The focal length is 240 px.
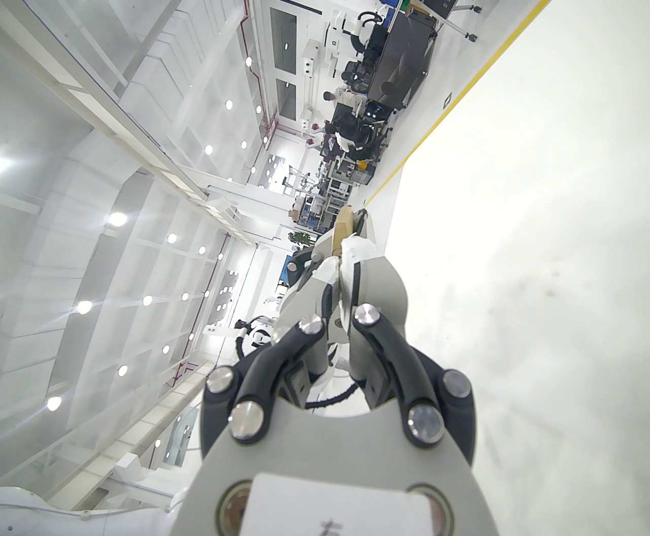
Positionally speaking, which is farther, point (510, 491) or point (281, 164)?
point (281, 164)

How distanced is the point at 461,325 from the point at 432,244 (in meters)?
0.162

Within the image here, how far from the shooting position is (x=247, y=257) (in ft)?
21.571

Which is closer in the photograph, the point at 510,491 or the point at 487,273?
the point at 510,491

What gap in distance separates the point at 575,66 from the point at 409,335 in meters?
0.390

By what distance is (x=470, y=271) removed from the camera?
0.299 meters

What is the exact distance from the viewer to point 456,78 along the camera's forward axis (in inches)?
86.32

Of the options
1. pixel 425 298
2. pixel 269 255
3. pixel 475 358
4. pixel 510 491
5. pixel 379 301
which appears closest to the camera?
pixel 379 301

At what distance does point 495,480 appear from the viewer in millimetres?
184

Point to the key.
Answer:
(340, 287)

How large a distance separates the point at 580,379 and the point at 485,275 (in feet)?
0.451

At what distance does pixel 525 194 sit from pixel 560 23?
0.215m

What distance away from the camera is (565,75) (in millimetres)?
228

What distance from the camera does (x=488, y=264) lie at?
0.895 ft

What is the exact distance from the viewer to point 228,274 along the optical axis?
646.3cm

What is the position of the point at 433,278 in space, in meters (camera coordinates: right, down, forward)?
(0.166, 0.040, 0.377)

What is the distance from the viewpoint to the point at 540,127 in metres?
0.249

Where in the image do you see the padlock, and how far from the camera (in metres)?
[344, 220], 0.165 metres

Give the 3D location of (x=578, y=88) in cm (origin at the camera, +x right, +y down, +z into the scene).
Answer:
(24.0, -15.7, 20.9)
